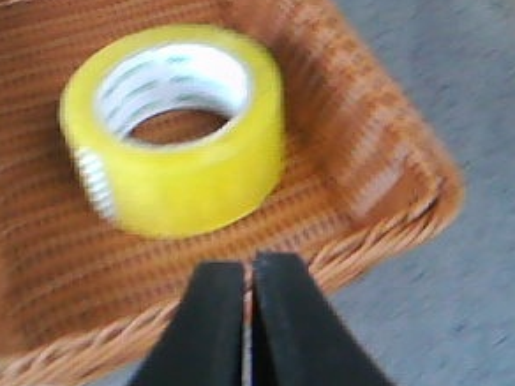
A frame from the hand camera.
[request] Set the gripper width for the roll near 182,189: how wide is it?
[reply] 10.8 cm.
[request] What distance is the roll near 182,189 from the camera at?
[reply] 40.5 cm.
